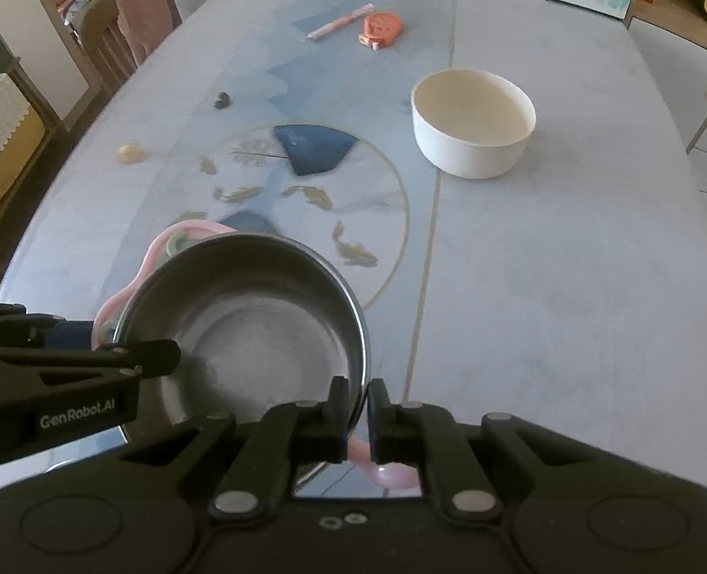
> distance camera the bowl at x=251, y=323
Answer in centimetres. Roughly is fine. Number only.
19
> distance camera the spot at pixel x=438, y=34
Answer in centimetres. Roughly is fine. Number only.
47
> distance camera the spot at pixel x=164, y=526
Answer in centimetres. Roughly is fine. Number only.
5
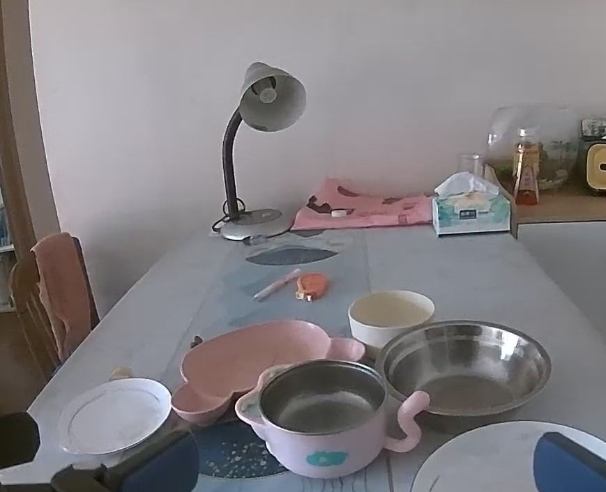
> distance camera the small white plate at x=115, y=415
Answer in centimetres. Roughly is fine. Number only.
59
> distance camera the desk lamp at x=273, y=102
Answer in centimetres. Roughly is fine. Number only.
109
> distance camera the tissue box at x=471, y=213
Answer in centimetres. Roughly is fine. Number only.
105
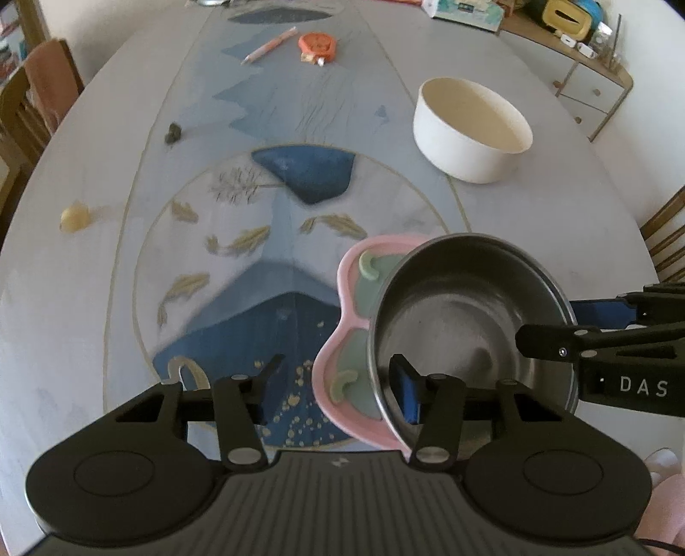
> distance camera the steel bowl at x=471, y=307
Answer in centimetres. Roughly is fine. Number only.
17
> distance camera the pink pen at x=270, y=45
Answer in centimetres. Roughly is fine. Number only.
35
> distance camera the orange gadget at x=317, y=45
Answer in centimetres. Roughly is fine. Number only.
34
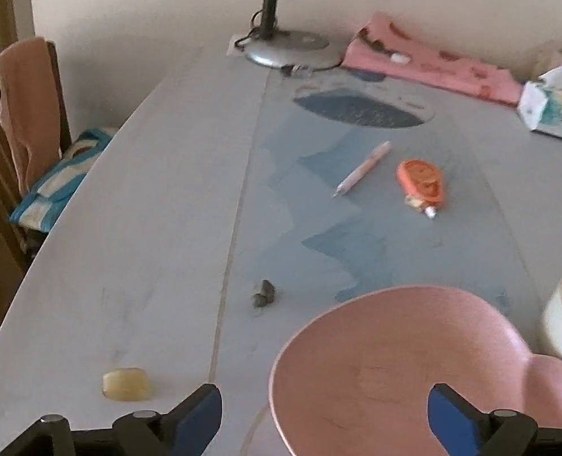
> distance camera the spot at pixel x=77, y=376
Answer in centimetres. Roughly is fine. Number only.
27
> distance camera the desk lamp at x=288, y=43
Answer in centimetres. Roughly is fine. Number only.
73
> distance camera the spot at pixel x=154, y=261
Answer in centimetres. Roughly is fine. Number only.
36
